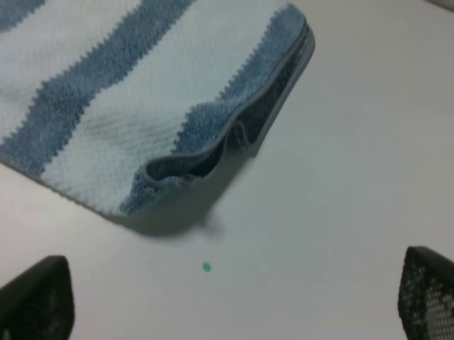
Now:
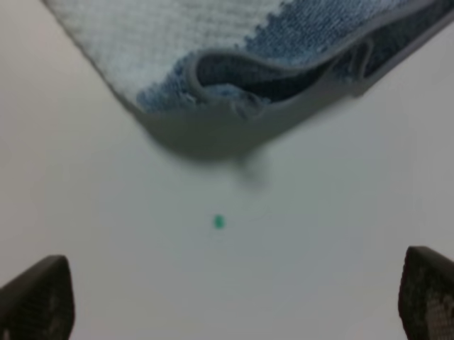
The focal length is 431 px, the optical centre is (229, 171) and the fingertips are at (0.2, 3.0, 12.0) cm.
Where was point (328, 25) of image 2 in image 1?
[211, 123]
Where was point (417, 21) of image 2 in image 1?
[266, 103]
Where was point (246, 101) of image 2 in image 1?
[183, 178]
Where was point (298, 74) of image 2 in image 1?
[209, 155]
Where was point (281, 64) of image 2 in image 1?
[196, 153]
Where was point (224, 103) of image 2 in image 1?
[171, 184]
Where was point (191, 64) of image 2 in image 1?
[143, 170]
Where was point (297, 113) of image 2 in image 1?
[223, 180]
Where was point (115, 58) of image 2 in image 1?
[98, 194]
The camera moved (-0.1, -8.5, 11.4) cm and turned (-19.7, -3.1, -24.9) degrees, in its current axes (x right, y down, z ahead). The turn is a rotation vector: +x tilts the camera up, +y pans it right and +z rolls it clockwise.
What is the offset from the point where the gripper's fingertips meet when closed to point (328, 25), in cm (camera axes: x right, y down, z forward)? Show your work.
Same point in image 1: (211, 123)
Lens distortion: small
With the camera's turn undone = (211, 123) rotated by (19.7, 3.1, 24.9) degrees = (292, -33)
Disparity in y = -33 − 25 = -58 px
Pixels from centre = -33 − 171 = -204 px
Depth = (focal length × move down − pixels from centre × move ahead) ÷ disparity = (431 × (-8.5) − (-204) × 11.4) ÷ (-58) = (-3663.5 − (-2325.6)) ÷ (-58) = -1337.9 ÷ (-58) = 23.1 cm
Right of the camera = (x − centre x) × depth ÷ focal length = (328 − 229) × 23.1 ÷ 431 = 5.3 cm
Down from the camera = (y − centre y) × depth ÷ focal length = (25 − 171) × 23.1 ÷ 431 = -7.8 cm
From the fingertips = (right, down, depth) − fingertips = (5.3, -7.8, 23.1) − (0.2, 3.0, 12.0) = (5.1, -10.8, 11.1) cm
Would the fingertips close on that exact spot? no
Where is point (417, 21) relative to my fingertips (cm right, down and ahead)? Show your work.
Same point in image 1: (266, 103)
Lens distortion: small
With the camera's turn undone = (266, 103) rotated by (19.7, 3.1, 24.9) degrees = (358, -29)
Disparity in x = 358 − 417 = -59 px
Pixels from centre = 358 − 229 = 129 px
Depth = (focal length × move right − pixels from centre × move ahead) ÷ disparity = (431 × (-0.1) − 129 × 11.4) ÷ (-59) = (-43.1 − 1470.6) ÷ (-59) = -1513.7 ÷ (-59) = 25.7 cm
Right of the camera ≈ 11.0 cm
Down from the camera ≈ -8.8 cm
From the fingertips = (right, down, depth) − fingertips = (11.0, -8.8, 25.7) − (0.2, 3.0, 12.0) = (10.8, -11.8, 13.7) cm
Would the fingertips close on that exact spot? no
